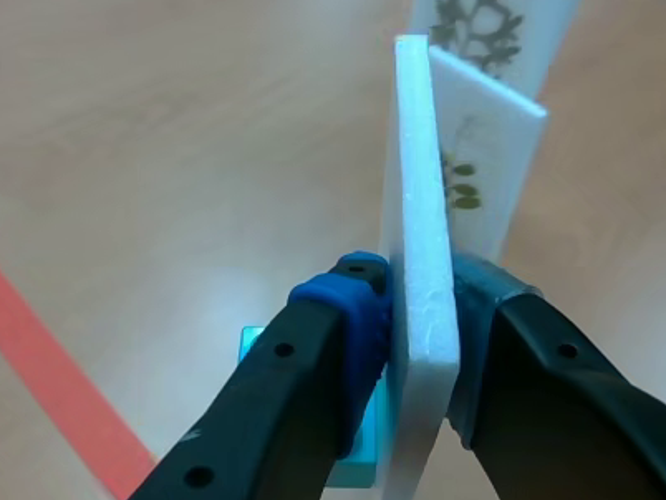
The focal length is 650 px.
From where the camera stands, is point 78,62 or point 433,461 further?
point 78,62

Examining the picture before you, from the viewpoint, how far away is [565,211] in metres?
0.360

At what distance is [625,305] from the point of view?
317 millimetres

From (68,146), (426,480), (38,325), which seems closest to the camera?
(426,480)

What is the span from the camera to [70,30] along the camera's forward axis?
437 millimetres

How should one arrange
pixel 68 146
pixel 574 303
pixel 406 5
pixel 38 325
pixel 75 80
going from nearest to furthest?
pixel 38 325
pixel 574 303
pixel 68 146
pixel 75 80
pixel 406 5

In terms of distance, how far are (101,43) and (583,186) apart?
0.318 meters

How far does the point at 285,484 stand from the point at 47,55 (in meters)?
0.412

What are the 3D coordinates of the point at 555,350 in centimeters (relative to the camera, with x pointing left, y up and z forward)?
(-2.9, -1.3, 8.4)

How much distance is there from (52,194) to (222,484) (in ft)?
1.009

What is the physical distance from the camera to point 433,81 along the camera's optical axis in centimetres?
29.1

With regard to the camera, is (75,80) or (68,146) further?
(75,80)

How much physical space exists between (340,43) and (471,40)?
0.142 meters

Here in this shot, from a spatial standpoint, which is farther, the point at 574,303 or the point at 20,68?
the point at 20,68

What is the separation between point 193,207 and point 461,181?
0.137 meters

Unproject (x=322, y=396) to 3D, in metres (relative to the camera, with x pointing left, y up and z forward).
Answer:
(0.001, -0.020, 0.089)

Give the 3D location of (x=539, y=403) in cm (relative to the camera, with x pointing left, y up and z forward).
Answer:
(-2.6, -2.0, 8.2)

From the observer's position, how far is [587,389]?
0.242 feet

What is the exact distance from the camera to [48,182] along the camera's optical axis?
0.341m

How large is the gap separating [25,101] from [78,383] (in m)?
0.198

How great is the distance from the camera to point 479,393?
100mm

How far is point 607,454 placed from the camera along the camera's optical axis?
68 mm

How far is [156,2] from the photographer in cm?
47.2
